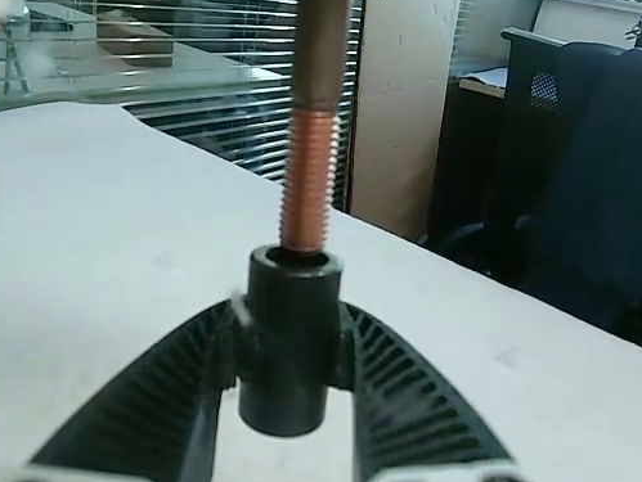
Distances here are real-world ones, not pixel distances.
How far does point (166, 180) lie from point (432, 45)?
0.91 metres

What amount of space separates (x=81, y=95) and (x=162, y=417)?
779mm

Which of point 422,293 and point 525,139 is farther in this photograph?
point 525,139

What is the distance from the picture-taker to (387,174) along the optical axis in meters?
1.29

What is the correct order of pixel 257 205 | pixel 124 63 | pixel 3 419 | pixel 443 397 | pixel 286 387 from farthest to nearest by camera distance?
pixel 124 63 → pixel 257 205 → pixel 3 419 → pixel 286 387 → pixel 443 397

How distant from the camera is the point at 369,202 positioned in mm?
1259

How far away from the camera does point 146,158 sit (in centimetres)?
60.9

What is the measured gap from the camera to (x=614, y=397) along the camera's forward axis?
370mm

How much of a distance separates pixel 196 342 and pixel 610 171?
1.413ft

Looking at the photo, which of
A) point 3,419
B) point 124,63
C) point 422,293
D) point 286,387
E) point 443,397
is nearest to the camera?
point 443,397

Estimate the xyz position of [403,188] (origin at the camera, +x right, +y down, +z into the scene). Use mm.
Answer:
(195, -125, 1375)

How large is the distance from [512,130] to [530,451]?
1.241 feet

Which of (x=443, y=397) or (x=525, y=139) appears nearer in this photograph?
(x=443, y=397)

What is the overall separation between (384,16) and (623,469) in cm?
95.3

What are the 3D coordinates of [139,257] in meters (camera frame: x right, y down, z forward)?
(-0.134, 0.012, 0.427)

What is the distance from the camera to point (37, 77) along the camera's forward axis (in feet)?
2.37

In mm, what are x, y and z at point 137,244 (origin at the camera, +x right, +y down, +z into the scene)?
(-141, 3, 443)

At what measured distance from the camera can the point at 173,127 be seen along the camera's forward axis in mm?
903

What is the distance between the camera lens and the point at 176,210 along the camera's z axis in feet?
1.67

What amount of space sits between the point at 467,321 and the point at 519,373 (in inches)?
2.22

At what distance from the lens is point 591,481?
304 mm

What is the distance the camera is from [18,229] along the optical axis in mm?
436

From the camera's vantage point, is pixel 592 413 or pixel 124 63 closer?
pixel 592 413
